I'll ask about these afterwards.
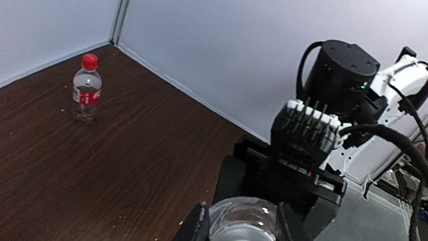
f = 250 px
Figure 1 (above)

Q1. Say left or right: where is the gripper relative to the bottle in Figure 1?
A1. right

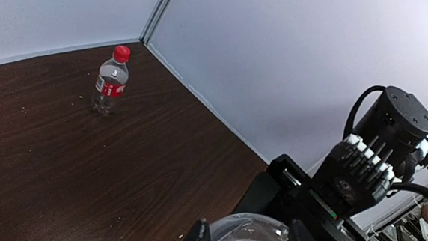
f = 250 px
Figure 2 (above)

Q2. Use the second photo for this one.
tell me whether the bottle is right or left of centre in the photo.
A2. left

